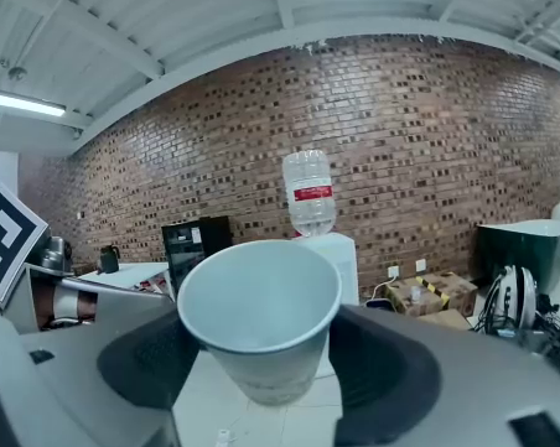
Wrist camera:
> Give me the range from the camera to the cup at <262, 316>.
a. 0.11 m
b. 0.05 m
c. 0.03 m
a
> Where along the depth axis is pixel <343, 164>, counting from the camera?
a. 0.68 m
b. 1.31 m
b
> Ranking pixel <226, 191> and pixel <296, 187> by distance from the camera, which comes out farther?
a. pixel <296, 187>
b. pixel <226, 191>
b
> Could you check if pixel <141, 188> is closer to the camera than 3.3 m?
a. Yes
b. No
a
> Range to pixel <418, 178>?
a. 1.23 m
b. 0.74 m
a
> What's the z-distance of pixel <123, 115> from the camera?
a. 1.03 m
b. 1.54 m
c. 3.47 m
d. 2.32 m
b
